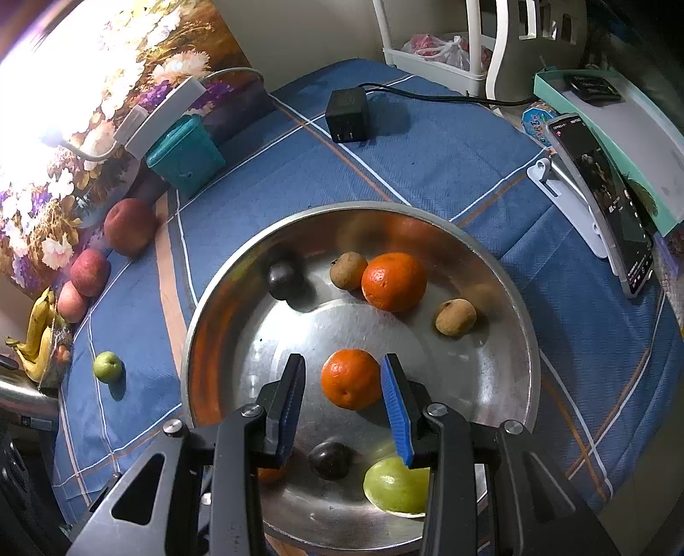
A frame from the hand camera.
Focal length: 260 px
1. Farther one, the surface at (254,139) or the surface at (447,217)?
surface at (254,139)
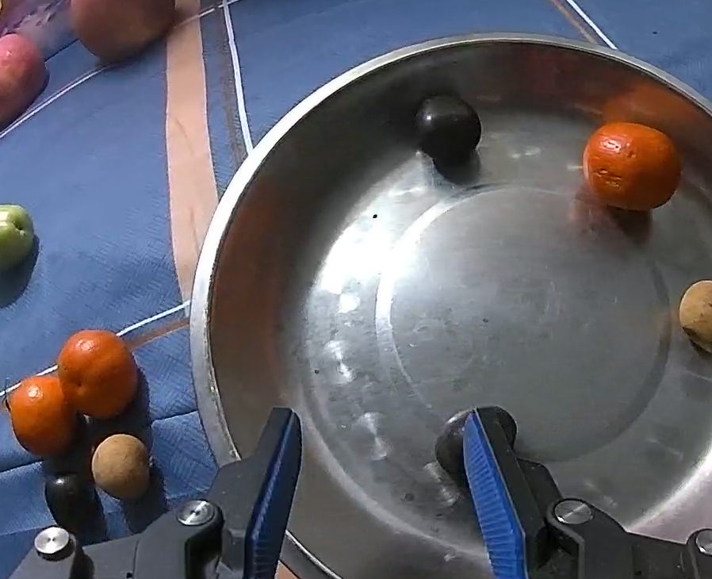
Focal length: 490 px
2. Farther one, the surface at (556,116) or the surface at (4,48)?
surface at (4,48)
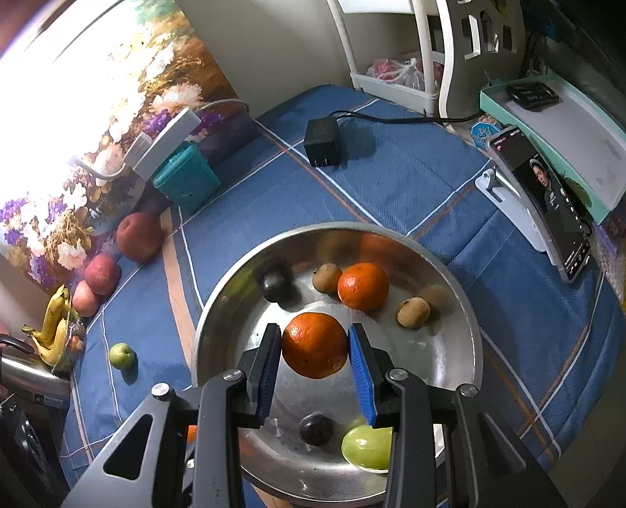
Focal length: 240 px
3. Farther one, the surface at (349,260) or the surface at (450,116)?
surface at (450,116)
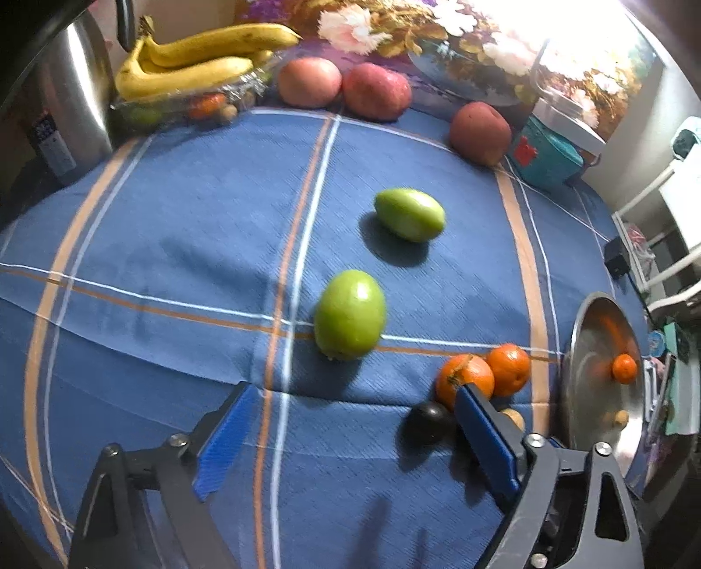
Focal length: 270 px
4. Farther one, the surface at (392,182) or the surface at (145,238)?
surface at (392,182)
